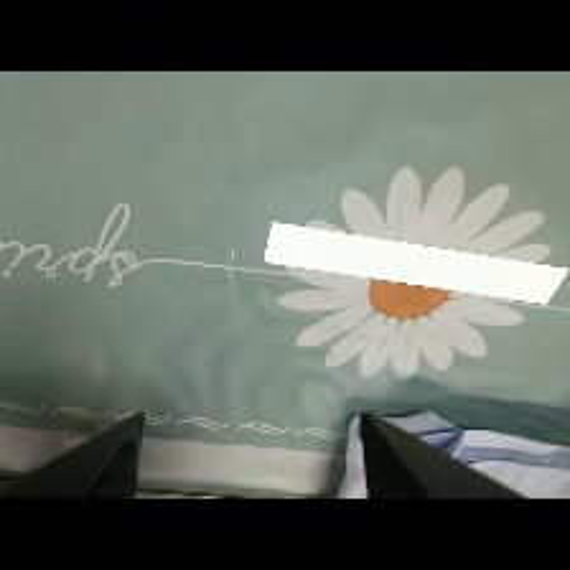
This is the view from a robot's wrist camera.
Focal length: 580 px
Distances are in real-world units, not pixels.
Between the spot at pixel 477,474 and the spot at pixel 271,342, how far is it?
15.9cm
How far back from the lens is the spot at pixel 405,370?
30.7cm
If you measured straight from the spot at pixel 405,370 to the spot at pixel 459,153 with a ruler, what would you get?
12.2cm
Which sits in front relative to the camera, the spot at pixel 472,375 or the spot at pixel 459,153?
The spot at pixel 459,153
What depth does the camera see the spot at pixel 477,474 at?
14.5cm
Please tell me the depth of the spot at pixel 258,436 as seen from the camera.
34.6cm
